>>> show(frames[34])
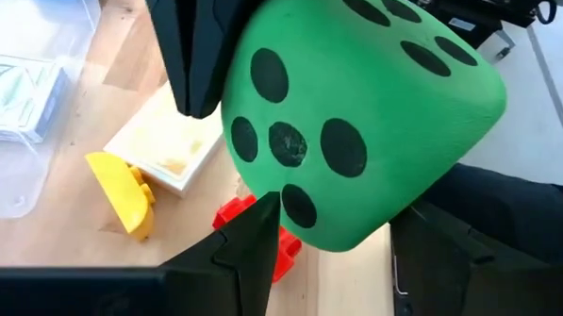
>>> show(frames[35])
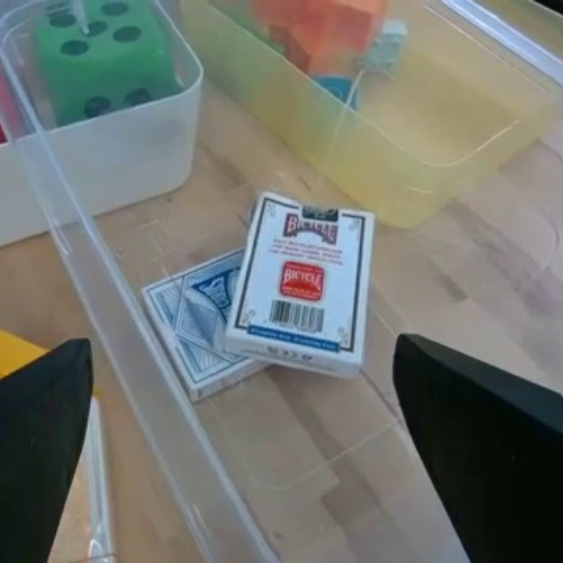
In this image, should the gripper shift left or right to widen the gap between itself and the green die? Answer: right
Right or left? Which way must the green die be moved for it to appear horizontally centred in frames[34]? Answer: left
